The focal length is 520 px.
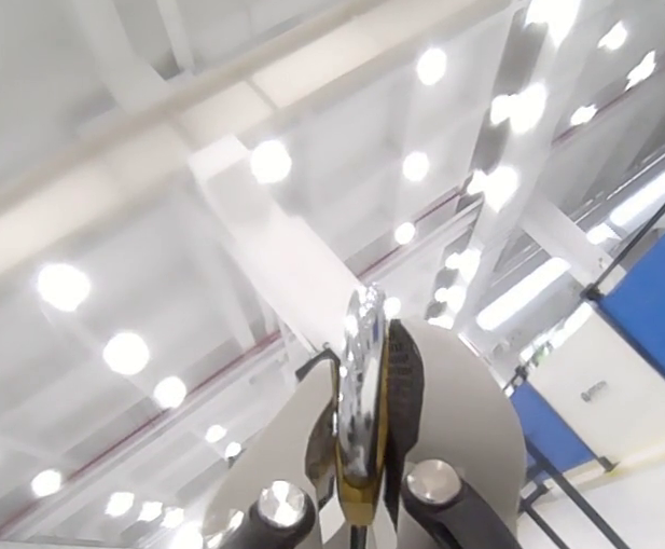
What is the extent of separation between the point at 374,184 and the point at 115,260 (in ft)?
6.653

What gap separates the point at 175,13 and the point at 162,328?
233.4cm

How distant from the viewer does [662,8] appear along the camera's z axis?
14.190ft

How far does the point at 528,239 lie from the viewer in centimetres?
569.6

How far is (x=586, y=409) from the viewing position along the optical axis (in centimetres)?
345.4

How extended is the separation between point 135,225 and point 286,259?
3.457 feet

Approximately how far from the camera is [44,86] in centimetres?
275.5

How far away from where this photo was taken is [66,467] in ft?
15.743

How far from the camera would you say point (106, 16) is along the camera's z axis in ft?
8.783

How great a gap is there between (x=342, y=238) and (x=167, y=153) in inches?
78.02

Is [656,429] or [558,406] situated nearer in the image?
[656,429]

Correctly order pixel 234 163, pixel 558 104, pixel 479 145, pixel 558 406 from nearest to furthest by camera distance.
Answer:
pixel 234 163, pixel 558 406, pixel 558 104, pixel 479 145

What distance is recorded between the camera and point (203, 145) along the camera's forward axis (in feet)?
9.479

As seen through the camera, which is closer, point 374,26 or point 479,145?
point 374,26

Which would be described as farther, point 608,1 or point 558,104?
point 558,104

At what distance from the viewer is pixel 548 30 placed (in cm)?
399.2

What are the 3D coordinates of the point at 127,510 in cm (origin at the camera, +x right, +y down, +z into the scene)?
(-244.0, 273.6, 588.9)

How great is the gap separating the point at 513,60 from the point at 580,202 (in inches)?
85.35

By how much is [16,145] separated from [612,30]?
166.45 inches

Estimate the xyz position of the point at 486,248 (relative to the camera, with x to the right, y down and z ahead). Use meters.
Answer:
(1.577, -0.287, 5.364)

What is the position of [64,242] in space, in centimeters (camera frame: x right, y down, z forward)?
(-133.8, -16.0, 273.4)

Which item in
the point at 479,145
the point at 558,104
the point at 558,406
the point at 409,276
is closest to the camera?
the point at 558,406

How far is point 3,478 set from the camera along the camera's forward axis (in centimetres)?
439.4
